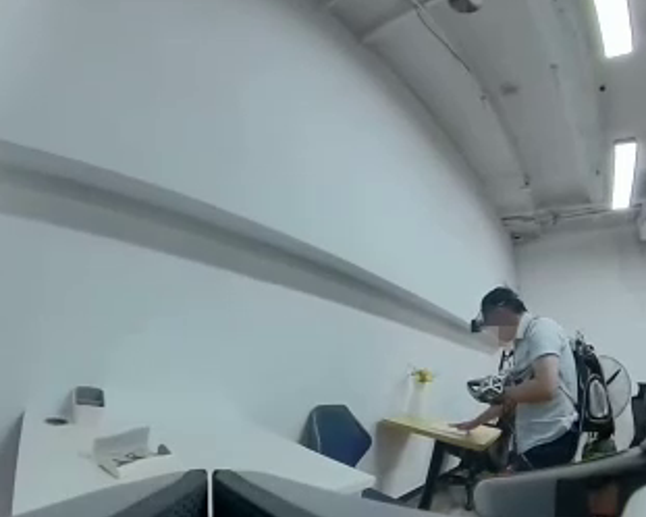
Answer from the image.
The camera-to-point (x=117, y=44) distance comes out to 78.5 cm.
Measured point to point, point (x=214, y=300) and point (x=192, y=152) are 51.5 cm apart.
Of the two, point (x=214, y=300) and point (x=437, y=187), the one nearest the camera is point (x=214, y=300).
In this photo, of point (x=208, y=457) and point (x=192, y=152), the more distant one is point (x=192, y=152).
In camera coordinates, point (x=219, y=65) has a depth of 108.5 cm.
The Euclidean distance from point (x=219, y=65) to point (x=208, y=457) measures 130.9 cm.
